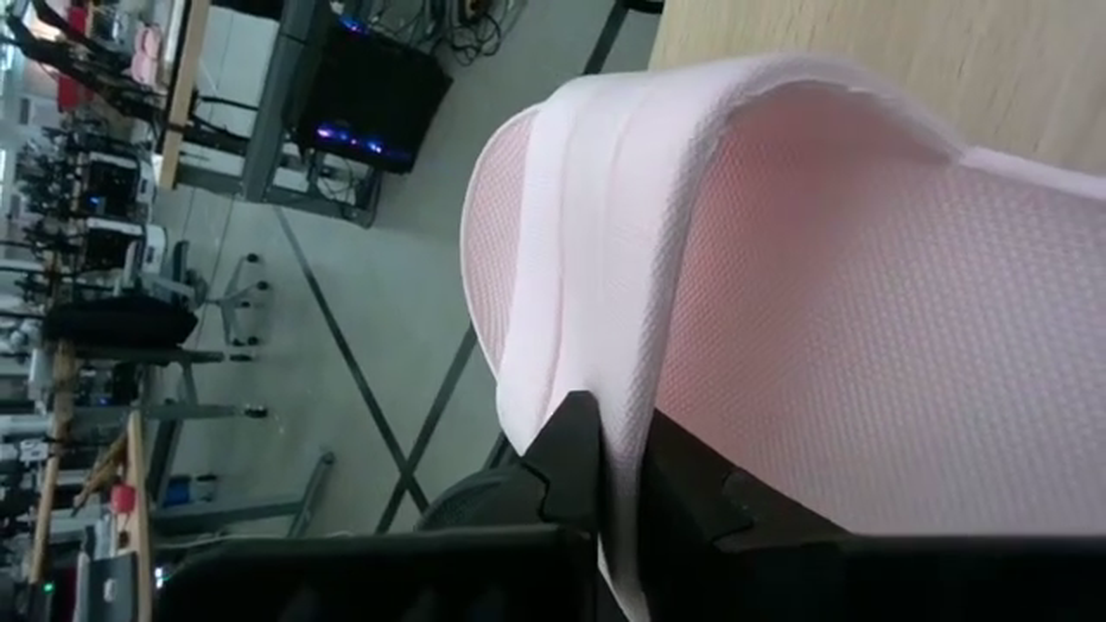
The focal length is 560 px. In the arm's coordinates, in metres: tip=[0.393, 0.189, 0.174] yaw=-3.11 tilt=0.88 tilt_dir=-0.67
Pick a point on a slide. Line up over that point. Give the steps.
Slide: pixel (624, 517)
Going straight down, the gripper lands at: (737, 413)
Gap right in the image ≈ 0.015 m, ignoring height (the point only appears left of the landing spot because of the viewpoint)
Gap up in the image ≈ -0.015 m
Image right, in the arm's axes = (cos(yaw), sin(yaw)) = (cos(-3.11), sin(-3.11)) = (-1.000, -0.032)
Image up, in the arm's axes = (-sin(yaw), cos(yaw)) = (0.032, -1.000)
Move = gap right × image right + gap up × image up = 0.015 × (-1.000, -0.032) + (-0.015) × (0.032, -1.000) = (-0.015, 0.015) m
Goal = tip + move = (0.393, 0.189) + (-0.015, 0.015) = (0.378, 0.204) m
Length of the move = √((-0.015)² + 0.015²) = 0.021 m
Lined up before moving (within 0.02 m)? 0.021 ≥ 0.02, so no
